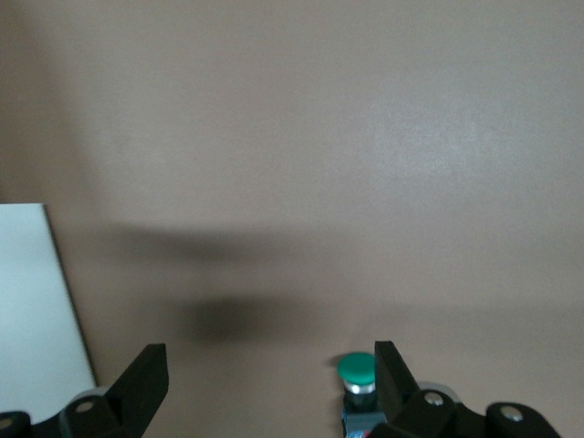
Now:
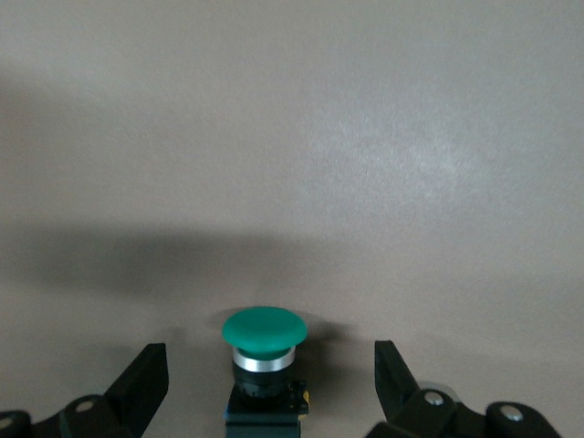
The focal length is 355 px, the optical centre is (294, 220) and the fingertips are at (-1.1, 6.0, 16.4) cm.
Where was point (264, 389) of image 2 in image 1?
[365, 401]
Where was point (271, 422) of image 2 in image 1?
[369, 418]
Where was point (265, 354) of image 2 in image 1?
[363, 383]
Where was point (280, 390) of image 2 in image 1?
[372, 401]
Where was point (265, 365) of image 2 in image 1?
[364, 389]
